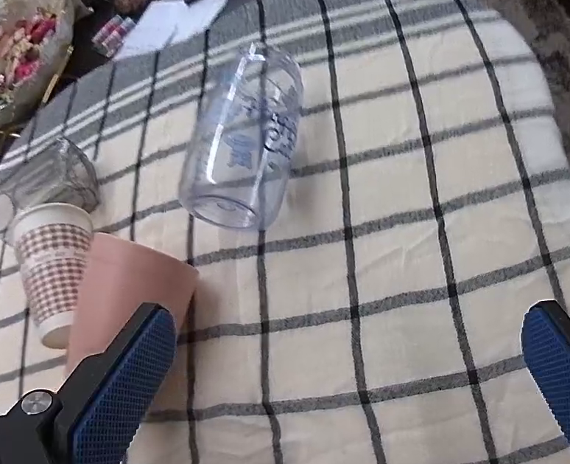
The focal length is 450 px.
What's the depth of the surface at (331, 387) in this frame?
252 mm.
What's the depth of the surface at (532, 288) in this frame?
231 mm.
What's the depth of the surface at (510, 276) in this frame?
238 mm.
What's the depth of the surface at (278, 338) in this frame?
276 mm.
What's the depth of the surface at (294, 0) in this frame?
411 mm.
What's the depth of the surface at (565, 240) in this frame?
233 mm.
